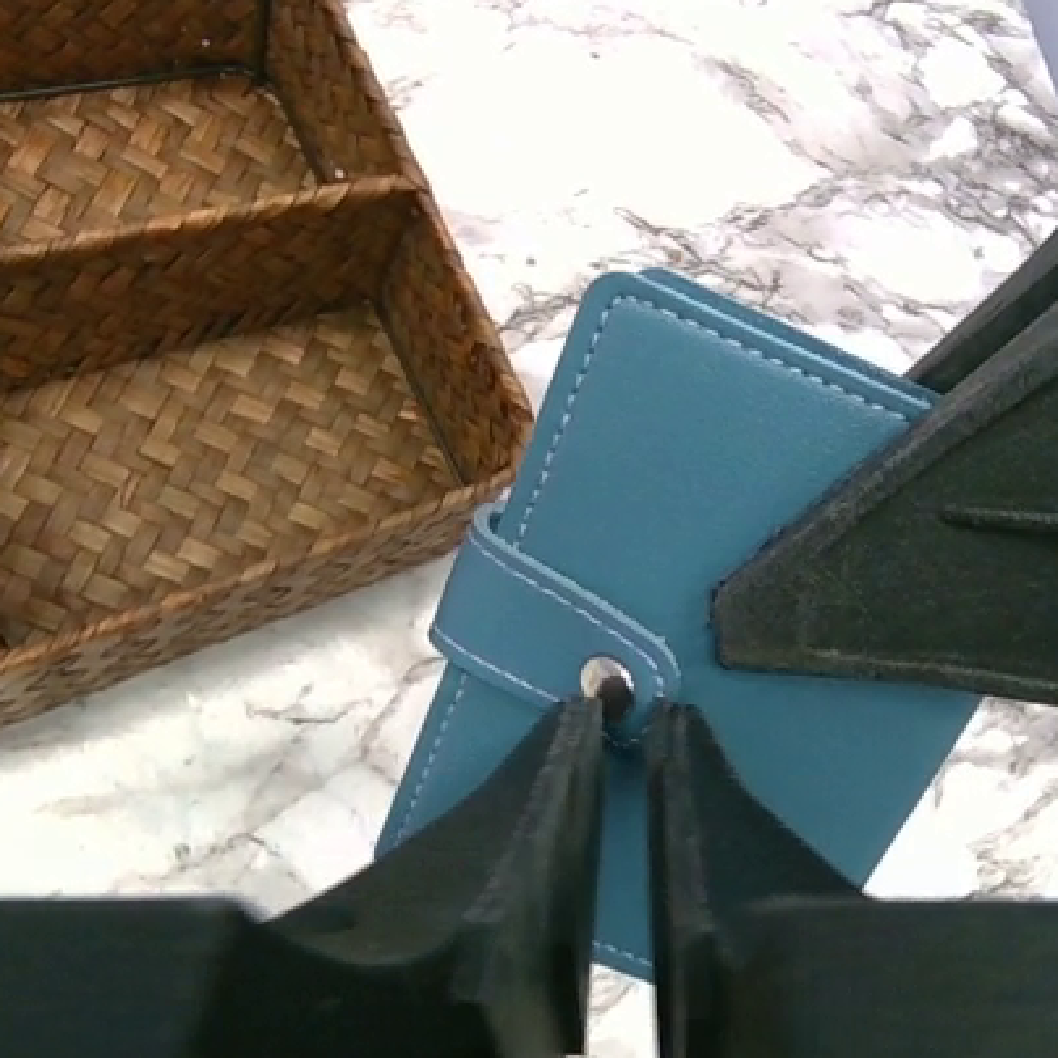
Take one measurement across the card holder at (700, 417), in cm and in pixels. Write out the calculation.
Real size ≈ 7.8 cm
Opposite edges: (472, 532), (941, 764)
Size in the image = √((941 − 472)² + (764 − 532)²) = 523 px
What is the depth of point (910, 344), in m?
0.477
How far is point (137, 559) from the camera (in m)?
0.316
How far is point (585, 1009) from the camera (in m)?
0.132
